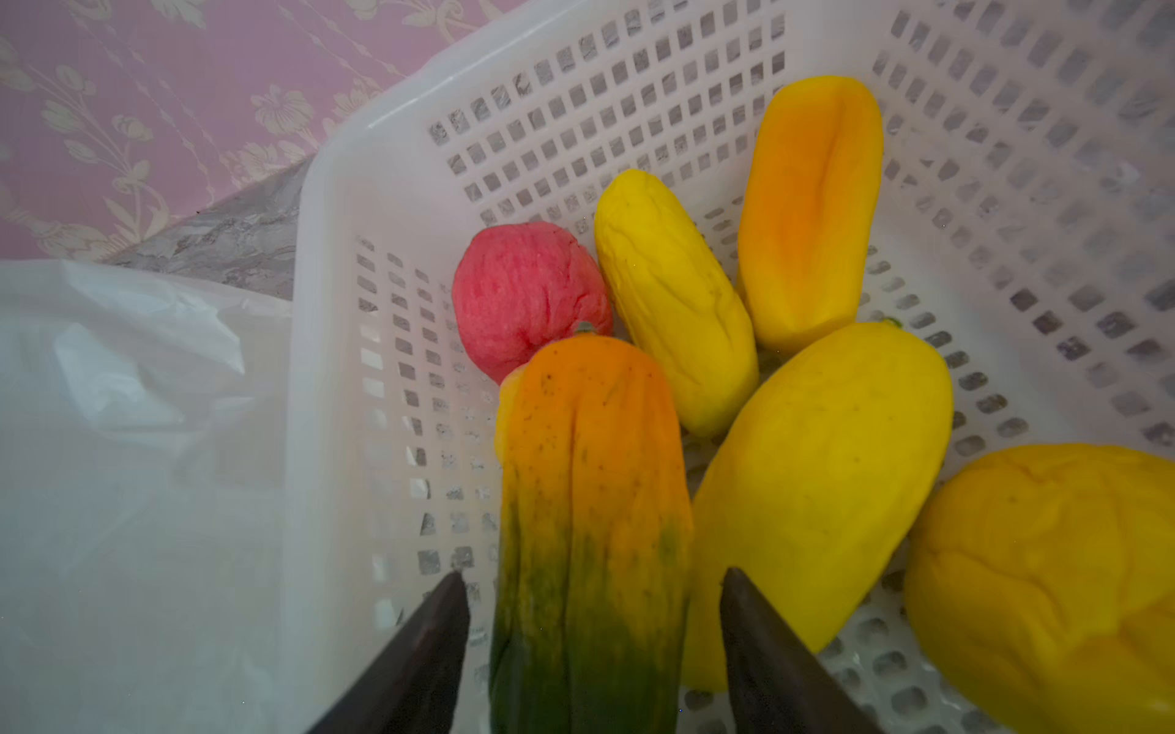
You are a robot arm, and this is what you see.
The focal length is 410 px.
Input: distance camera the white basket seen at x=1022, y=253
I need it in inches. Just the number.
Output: 6.0
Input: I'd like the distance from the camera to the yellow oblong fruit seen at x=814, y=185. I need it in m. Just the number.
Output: 0.159
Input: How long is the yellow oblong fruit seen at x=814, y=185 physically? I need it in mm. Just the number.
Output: 117
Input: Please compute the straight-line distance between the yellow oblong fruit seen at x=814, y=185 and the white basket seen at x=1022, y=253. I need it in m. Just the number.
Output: 0.077
